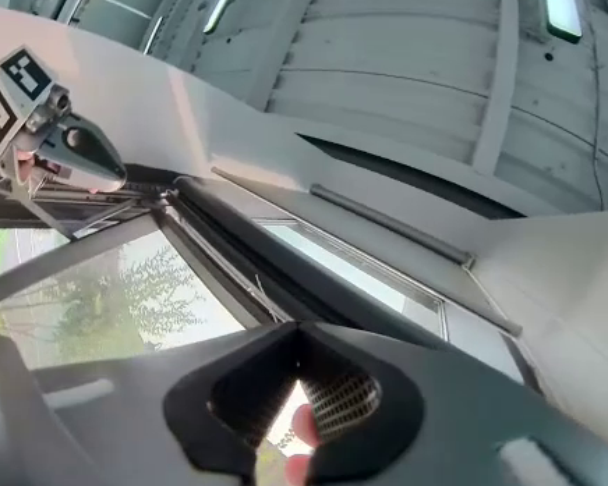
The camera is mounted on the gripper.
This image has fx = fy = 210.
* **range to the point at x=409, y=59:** 989mm
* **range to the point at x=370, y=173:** 917mm
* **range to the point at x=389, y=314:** 246mm
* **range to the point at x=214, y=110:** 451mm
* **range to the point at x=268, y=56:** 1424mm
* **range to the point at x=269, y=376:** 89mm
